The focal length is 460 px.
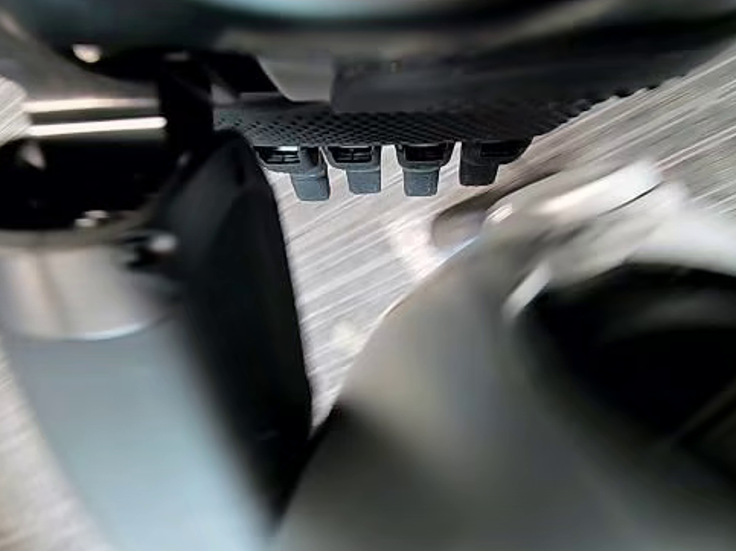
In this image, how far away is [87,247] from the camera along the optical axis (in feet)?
0.148

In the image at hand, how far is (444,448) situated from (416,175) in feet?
0.295

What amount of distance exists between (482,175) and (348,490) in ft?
0.293

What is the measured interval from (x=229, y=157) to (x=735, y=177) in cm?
67.8

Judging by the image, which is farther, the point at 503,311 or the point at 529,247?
the point at 529,247

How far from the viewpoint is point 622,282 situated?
121 millimetres

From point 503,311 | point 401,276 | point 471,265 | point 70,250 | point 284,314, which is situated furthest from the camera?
point 401,276

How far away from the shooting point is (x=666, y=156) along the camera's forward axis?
0.545 meters

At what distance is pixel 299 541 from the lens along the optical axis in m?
0.066

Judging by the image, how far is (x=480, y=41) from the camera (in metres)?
0.048

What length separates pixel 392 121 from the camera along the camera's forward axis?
0.084m

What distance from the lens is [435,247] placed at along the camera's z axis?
24.77 inches

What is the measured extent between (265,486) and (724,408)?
65mm

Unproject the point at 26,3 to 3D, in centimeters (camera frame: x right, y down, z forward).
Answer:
(-3.6, -2.9, 4.9)

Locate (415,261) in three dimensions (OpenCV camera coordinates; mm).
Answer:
(67, -21, 643)

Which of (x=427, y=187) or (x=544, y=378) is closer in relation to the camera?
(x=544, y=378)

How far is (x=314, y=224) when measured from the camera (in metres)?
0.654

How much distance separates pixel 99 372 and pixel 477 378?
53 millimetres

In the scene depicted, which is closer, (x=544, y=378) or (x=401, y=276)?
(x=544, y=378)

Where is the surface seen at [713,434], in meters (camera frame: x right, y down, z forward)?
(0.045, 0.021, 0.058)

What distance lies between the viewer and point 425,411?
0.072 meters

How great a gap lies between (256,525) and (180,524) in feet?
0.033

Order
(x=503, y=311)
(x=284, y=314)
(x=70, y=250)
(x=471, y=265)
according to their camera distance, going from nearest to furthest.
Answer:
(x=70, y=250)
(x=284, y=314)
(x=503, y=311)
(x=471, y=265)
